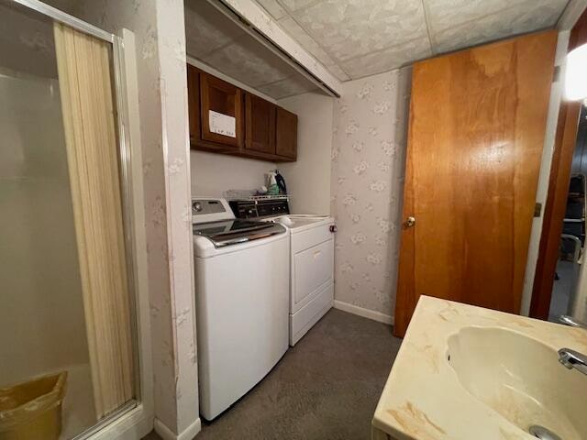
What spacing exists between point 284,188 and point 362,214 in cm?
85

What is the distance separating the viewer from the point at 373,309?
2148 millimetres

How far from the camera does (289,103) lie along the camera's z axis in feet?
7.88

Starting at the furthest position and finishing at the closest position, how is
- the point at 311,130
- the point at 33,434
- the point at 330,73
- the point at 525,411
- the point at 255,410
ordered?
the point at 311,130 → the point at 330,73 → the point at 255,410 → the point at 33,434 → the point at 525,411

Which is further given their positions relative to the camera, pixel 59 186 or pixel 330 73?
pixel 330 73

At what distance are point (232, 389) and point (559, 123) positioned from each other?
2391 millimetres

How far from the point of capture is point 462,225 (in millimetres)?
1571

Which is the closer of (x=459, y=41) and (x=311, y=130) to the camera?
(x=459, y=41)

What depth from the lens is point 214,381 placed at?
1151mm

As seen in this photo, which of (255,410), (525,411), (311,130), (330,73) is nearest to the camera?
(525,411)

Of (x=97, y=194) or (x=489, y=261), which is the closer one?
(x=97, y=194)

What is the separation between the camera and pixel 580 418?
57cm

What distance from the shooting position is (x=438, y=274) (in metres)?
1.67

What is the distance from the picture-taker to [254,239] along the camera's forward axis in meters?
1.28

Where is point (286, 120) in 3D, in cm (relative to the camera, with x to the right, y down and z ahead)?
(-6, -94, 217)

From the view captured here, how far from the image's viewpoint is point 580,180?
1268 millimetres

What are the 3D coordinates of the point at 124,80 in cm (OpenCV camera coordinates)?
(-73, -60, 99)

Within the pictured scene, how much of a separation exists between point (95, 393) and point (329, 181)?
2091 mm

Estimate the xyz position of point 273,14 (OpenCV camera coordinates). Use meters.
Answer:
(-0.11, -1.16, 1.29)

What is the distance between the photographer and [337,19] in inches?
51.5

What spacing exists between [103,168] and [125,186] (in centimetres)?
11

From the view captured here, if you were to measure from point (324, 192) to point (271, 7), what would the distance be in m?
1.43

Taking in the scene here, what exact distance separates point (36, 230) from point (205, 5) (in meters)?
1.43
